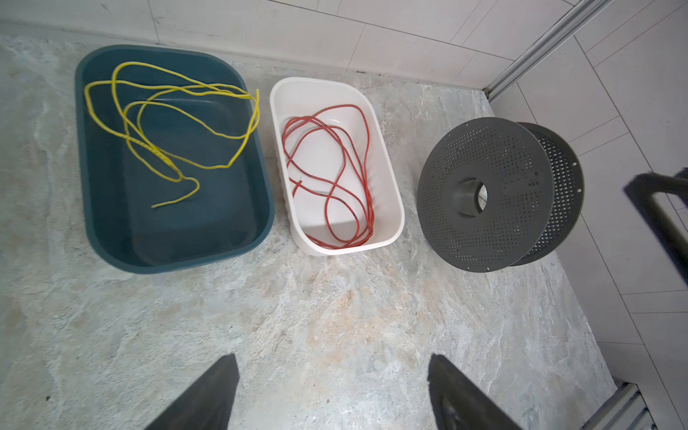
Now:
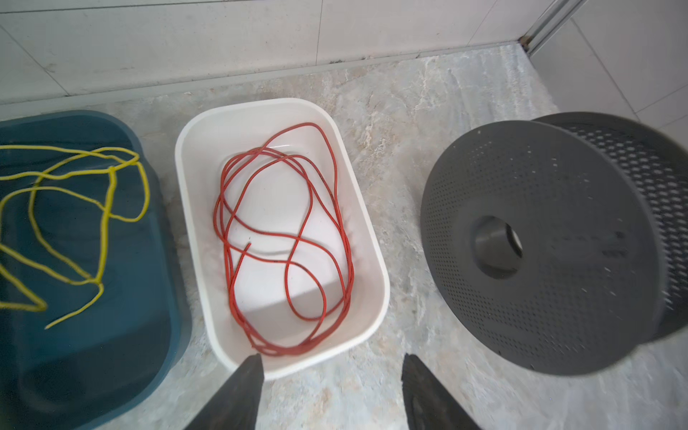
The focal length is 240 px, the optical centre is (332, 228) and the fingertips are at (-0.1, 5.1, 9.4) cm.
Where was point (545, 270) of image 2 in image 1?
[499, 202]
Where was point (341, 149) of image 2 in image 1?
[376, 124]
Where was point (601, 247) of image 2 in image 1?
[528, 182]
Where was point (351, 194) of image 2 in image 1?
[380, 156]
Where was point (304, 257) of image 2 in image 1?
[339, 198]
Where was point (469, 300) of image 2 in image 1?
[449, 238]
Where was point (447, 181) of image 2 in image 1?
[442, 158]
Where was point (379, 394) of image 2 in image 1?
[385, 301]
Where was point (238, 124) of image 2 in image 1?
[303, 94]
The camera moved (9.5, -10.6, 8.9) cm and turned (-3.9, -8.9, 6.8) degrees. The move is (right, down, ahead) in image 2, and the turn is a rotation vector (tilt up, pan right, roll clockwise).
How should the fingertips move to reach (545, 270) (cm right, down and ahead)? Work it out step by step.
Same point in image 1: (499, 202)
Lens distortion: small
With the camera's turn undone = (499, 202) rotated by (3.9, 8.9, -6.8) degrees = (558, 156)
Parallax in y = 156 - 270 = -114 px
Pixels from centre = 156 - 228 = -72 px
Depth = (focal length * move down - pixels from centre * move ahead) / parallax = (240 * (-10.6) - (-72) * 8.9) / (-114) = (-2544 - (-640.8)) / (-114) = -1903.2 / (-114) = 16.7 cm
Right of the camera: about 14.8 cm
Down from the camera: about 2.7 cm
From the fingertips = (right, down, depth) - fingertips = (14.8, 2.7, 16.7) - (-0.1, 5.1, 9.4) = (14.9, -2.4, 7.3) cm
Is that point where the fingertips would close? no
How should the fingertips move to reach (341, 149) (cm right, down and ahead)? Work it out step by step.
Same point in image 1: (376, 124)
Lens distortion: small
With the camera's turn undone = (376, 124) rotated by (3.9, 8.9, -6.8) degrees = (403, 92)
Parallax in x = 403 - 341 = 62 px
Pixels from centre = 403 - 332 = 71 px
Depth = (focal length * move right - pixels from centre * move ahead) / parallax = (240 * 9.5 - 71 * 8.9) / 62 = (2280 - 631.9) / 62 = 1648.1 / 62 = 26.6 cm
Right of the camera: about 1.0 cm
Down from the camera: about -8.2 cm
From the fingertips = (right, down, depth) - fingertips = (1.0, -8.2, 26.6) - (-0.1, 5.1, 9.4) = (1.1, -13.3, 17.2) cm
Is that point where the fingertips would close? no
